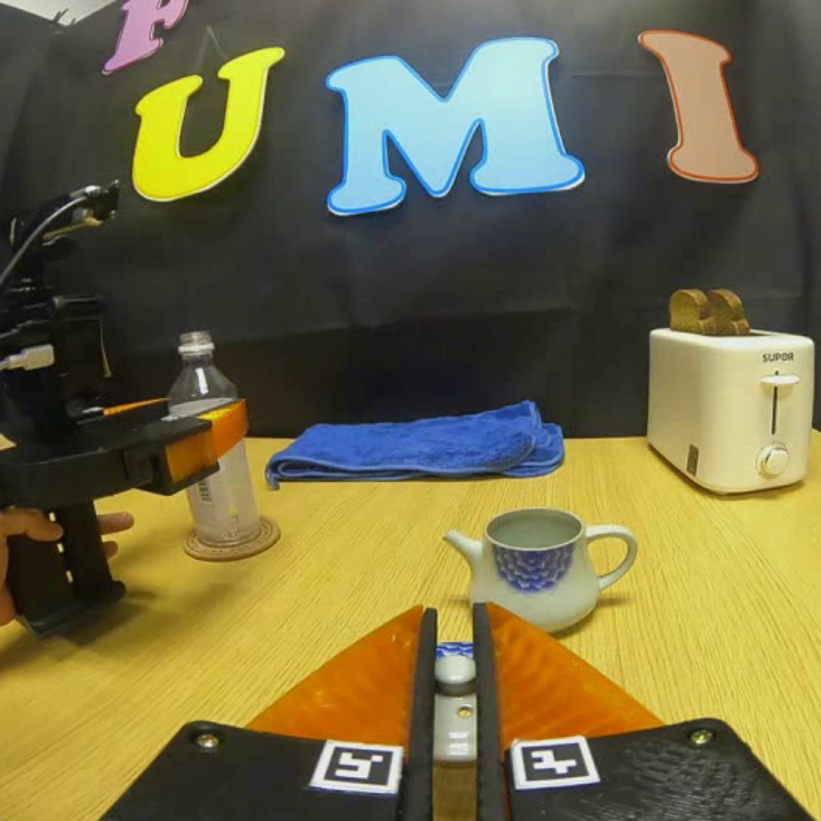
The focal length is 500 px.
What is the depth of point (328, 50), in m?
0.590
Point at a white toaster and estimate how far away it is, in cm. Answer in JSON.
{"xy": [726, 381], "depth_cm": 39.4}
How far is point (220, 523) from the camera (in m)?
0.369
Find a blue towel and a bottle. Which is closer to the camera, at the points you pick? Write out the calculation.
Blue towel: at (484, 443), depth ≈ 57.4 cm
Bottle: at (221, 495), depth ≈ 36.8 cm
Comparison: 36.8 < 57.4
Closer: bottle
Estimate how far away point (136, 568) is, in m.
0.332
